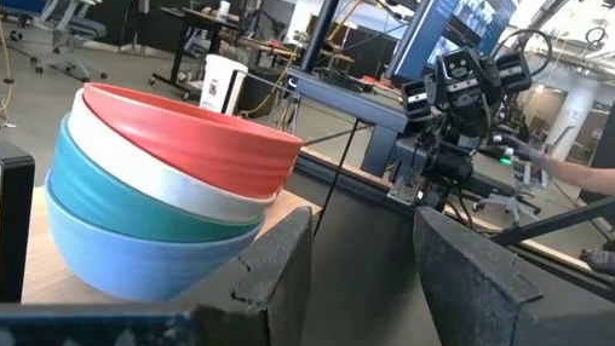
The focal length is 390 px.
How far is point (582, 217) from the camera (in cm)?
70.3
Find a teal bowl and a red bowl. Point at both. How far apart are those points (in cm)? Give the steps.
Teal bowl: pixel (92, 194), depth ≈ 21.2 cm
Red bowl: pixel (230, 151), depth ≈ 22.3 cm
Gap across the image ≈ 7.7 cm
Depth gap = 22.3 - 21.2 = 1.1 cm
Distance = √(gap across the image² + depth gap²) = √(7.7² + 1.1²) = 7.8 cm
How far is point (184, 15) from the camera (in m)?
3.838
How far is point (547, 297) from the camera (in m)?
0.059
